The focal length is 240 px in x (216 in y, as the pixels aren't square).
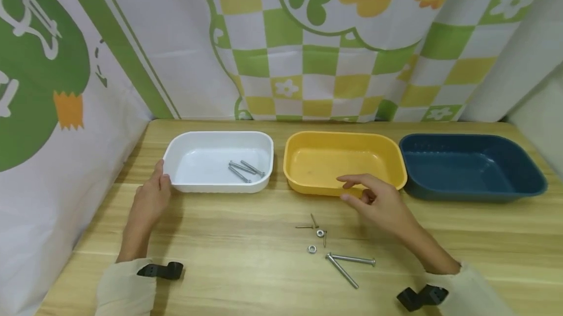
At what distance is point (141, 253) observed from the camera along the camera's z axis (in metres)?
0.387

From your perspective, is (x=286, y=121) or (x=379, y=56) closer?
(x=379, y=56)

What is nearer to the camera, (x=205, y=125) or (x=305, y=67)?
(x=305, y=67)

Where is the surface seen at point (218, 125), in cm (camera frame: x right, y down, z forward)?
(-18.5, -10.6, 68.6)

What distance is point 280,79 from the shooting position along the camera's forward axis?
530mm

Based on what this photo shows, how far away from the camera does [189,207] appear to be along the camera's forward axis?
513 mm

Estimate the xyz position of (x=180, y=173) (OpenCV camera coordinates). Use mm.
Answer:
(-247, 42, 572)

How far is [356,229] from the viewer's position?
47.6 centimetres

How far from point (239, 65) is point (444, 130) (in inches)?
20.54

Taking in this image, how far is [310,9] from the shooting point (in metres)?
0.411

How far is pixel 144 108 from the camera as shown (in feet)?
2.223

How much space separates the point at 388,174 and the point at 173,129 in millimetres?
585

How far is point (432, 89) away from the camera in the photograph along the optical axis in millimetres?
557

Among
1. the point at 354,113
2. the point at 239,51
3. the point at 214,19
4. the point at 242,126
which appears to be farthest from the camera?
the point at 242,126

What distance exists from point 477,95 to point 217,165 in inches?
25.10

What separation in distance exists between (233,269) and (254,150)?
0.957 ft

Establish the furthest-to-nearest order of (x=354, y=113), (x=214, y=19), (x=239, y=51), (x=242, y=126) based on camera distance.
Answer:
(x=242, y=126) → (x=354, y=113) → (x=239, y=51) → (x=214, y=19)

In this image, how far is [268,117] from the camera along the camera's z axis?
66.4 centimetres

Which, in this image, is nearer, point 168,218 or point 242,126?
point 168,218

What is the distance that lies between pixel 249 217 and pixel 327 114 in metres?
0.347

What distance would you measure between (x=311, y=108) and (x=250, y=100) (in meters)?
0.161

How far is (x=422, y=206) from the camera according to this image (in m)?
0.500

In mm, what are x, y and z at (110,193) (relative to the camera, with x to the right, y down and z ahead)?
(-406, 94, 546)
